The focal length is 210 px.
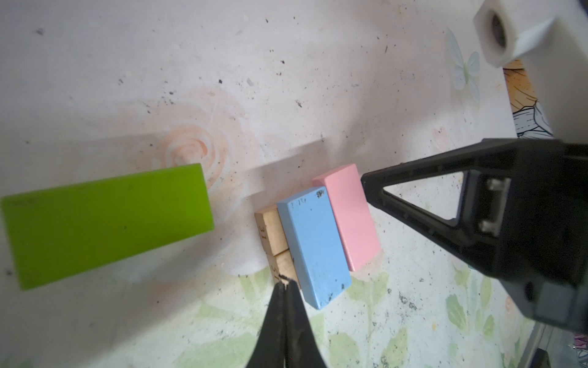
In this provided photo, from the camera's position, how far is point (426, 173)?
122 millimetres

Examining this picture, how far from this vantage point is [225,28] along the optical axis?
13.4 centimetres

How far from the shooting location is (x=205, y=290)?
11.6cm

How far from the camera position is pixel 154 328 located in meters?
0.103

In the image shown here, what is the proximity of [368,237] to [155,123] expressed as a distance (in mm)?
144

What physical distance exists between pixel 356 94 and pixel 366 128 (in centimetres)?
3.0

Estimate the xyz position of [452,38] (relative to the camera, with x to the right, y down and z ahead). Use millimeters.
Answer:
(238, -186, 296)

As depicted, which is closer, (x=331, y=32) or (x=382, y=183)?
(x=382, y=183)

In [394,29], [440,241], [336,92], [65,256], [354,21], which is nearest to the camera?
[65,256]

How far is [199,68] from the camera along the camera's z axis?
12.5 centimetres

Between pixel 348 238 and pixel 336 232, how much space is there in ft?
0.035

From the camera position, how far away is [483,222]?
0.108 meters

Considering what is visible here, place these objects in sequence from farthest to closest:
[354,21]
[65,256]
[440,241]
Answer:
[354,21] → [440,241] → [65,256]

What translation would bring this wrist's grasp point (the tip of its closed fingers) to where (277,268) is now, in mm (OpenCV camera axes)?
(-5, 1, 30)

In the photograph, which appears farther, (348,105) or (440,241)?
(348,105)

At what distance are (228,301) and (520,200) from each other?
0.156m

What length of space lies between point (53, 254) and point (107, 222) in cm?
1.6

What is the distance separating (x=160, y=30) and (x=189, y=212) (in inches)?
3.91

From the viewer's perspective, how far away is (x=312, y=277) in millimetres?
116

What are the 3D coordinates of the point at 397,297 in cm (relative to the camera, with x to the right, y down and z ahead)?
(10.3, 10.4, 19.2)

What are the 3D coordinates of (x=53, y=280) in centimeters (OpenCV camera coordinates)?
(-7.7, 3.2, 6.9)

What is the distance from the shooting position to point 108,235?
76 millimetres

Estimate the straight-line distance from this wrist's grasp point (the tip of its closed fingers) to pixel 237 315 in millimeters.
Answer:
48

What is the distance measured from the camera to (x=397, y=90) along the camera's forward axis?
0.219m

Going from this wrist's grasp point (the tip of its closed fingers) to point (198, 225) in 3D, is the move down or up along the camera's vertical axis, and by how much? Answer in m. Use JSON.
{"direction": "up", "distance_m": 0.031}

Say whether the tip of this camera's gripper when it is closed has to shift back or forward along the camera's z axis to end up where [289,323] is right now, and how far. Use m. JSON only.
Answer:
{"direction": "back", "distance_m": 0.025}
